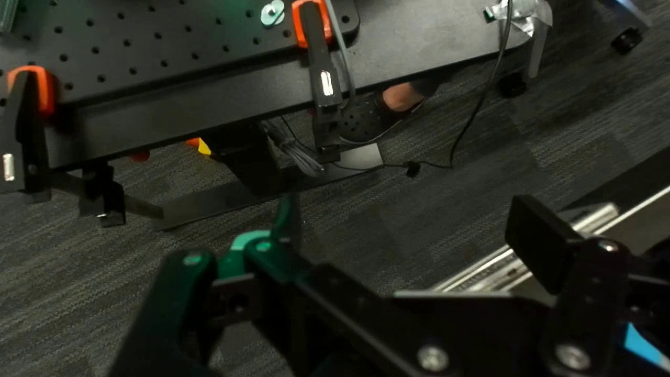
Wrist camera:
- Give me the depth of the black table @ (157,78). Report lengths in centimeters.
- 32.4 cm or so.
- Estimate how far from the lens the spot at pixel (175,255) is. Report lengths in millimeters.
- About 107 mm.
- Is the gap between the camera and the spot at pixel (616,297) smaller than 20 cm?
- Yep.
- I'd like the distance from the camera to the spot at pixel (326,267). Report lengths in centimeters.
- 9.7 cm, roughly.
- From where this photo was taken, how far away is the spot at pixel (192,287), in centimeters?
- About 9.5 cm.
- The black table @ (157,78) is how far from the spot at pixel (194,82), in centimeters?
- I'd say 2.9 cm.
